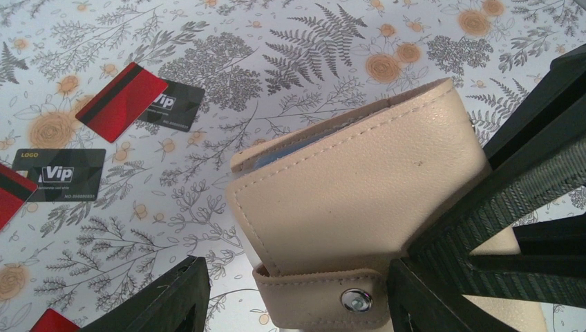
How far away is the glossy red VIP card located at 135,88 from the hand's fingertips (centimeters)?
roughly 31.0 cm
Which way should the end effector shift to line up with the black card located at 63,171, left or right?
left
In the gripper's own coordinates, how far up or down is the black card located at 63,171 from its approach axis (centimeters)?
down 5.6 cm
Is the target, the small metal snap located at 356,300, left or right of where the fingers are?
right
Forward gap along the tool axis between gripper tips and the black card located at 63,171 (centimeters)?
roughly 18.5 cm
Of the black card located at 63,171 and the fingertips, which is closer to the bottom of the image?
the fingertips
